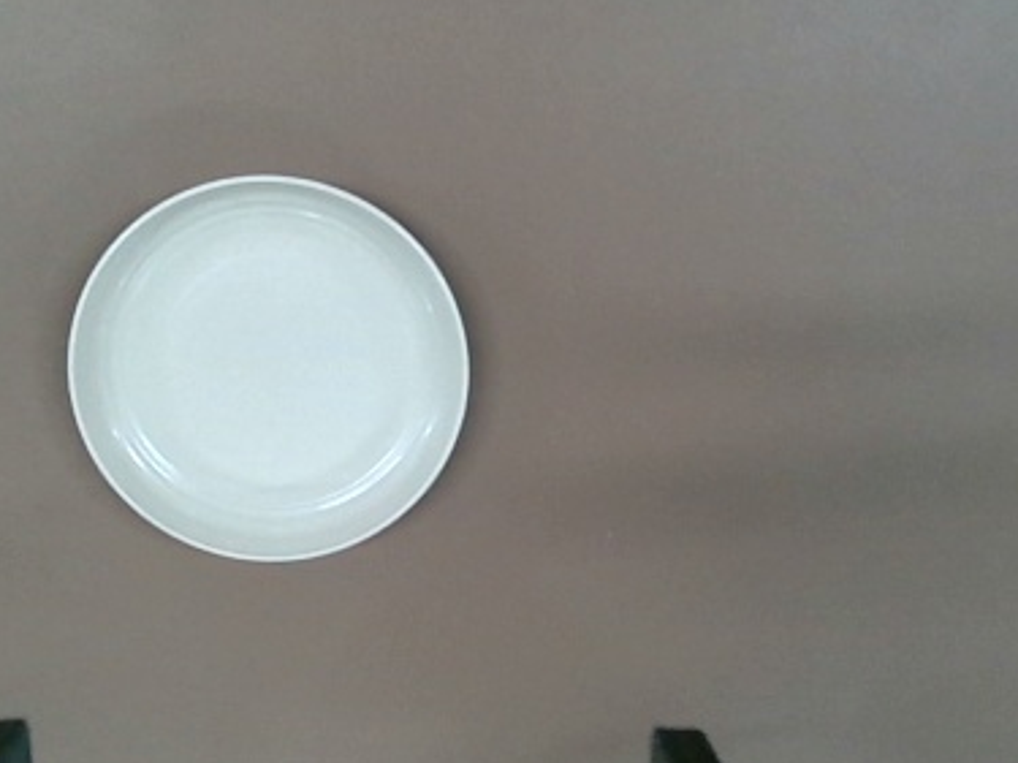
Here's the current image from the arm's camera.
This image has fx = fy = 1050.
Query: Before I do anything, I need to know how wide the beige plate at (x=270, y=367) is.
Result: 0.200 meters
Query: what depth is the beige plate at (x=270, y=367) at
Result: 0.543 meters
